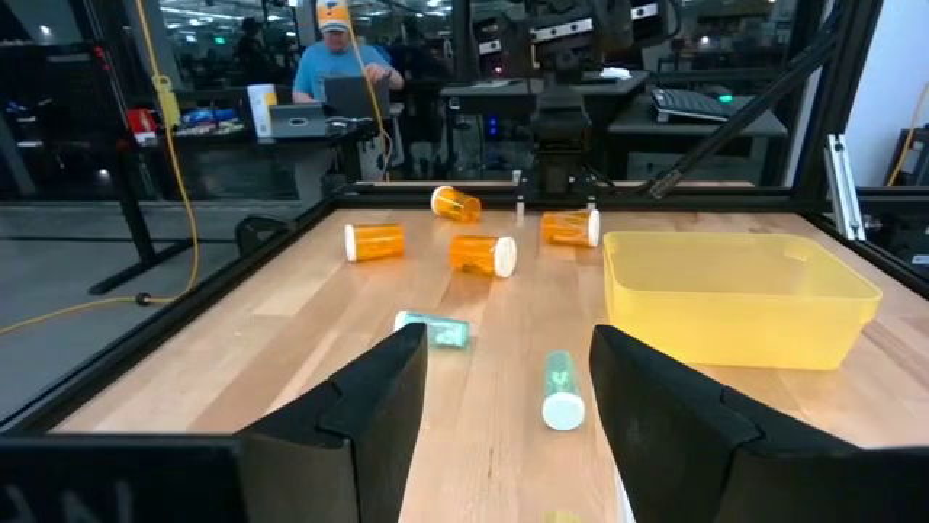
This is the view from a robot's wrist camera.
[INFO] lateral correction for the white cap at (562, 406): right
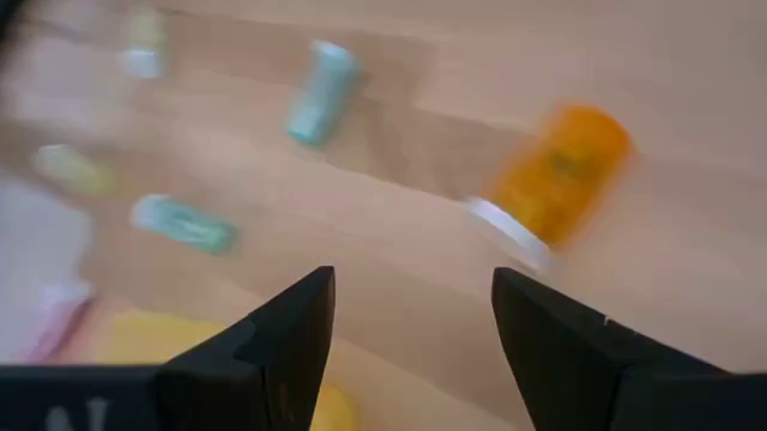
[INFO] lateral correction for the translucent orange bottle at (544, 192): right
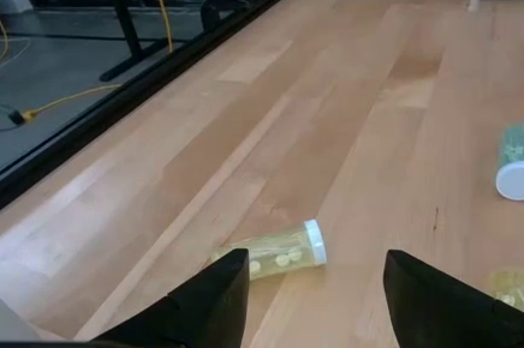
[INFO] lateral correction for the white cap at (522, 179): right
